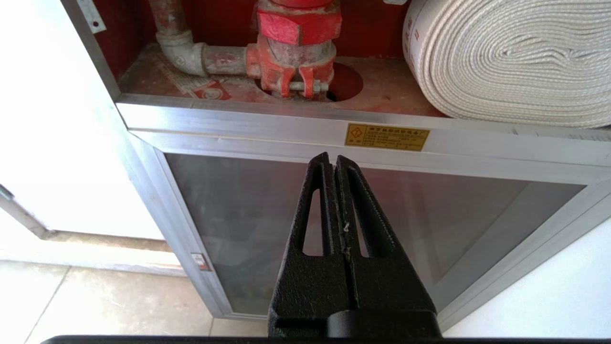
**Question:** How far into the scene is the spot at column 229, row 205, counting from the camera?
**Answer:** 49.7 centimetres.

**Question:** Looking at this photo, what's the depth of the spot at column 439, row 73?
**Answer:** 33.8 centimetres.

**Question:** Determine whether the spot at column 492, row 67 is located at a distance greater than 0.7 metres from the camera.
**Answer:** No.

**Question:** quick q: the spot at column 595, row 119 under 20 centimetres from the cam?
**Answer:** No.

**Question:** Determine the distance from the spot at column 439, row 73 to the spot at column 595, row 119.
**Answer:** 19.3 centimetres.

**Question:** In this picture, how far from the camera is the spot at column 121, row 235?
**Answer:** 103.3 centimetres.

